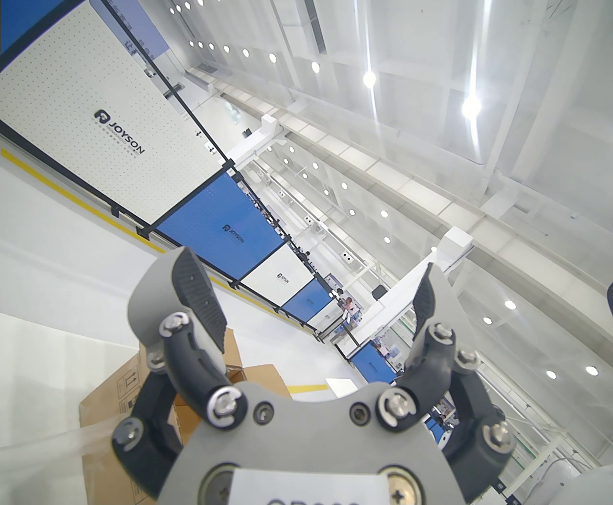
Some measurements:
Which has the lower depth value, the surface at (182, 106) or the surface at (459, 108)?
The surface at (182, 106) is closer to the camera.
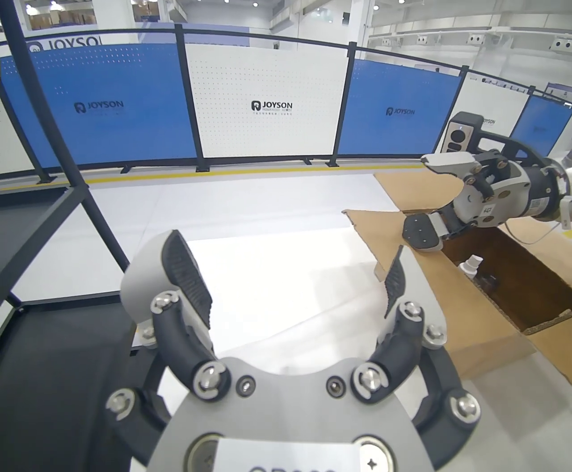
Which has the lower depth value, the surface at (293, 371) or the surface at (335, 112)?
The surface at (293, 371) is closer to the camera.
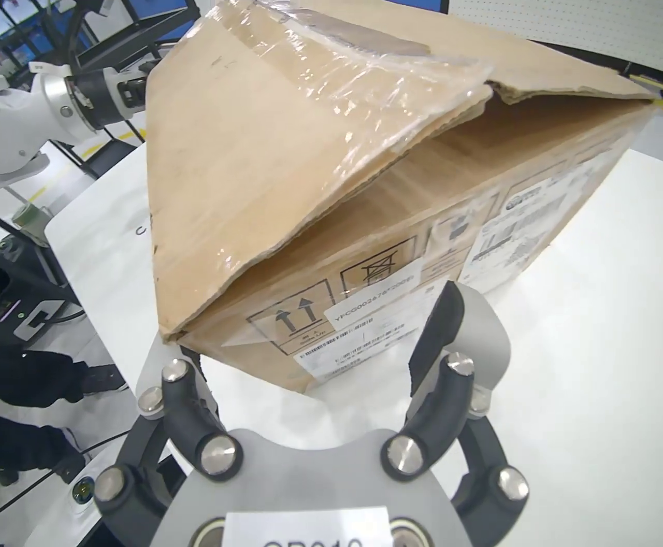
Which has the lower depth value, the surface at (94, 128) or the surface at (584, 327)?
The surface at (584, 327) is closer to the camera.
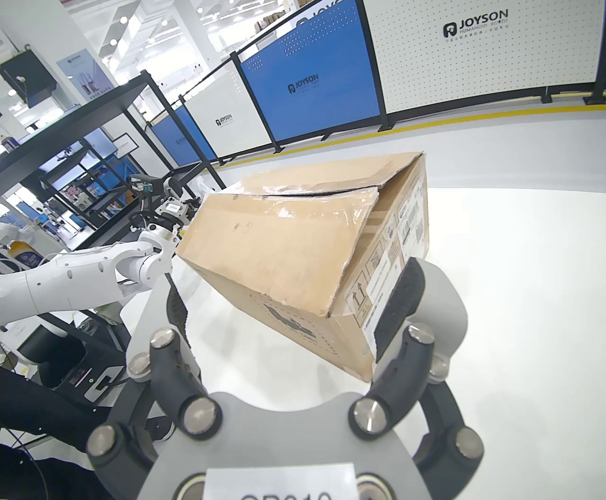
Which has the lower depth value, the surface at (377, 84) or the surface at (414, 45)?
The surface at (414, 45) is closer to the camera.
